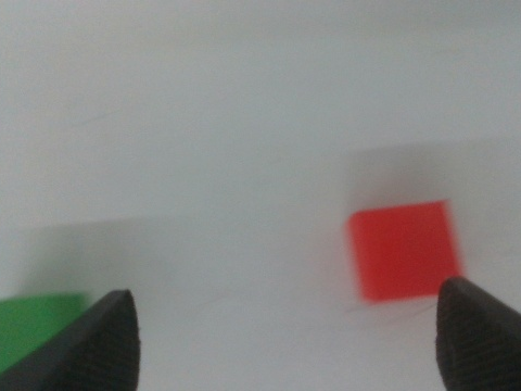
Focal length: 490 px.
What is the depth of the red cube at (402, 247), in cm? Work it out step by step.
Physical size ≈ 4.6 cm
Endpoints: (397, 206), (410, 297)
Size in the image = √((410 − 397)² + (297 − 206)²) = 92 px
Depth = focal length × physical size / size in the image = 490 × 4.6 / 92 = 24.5 cm
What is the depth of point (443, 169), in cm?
31.1
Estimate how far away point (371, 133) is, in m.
0.318
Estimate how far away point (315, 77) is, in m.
0.326
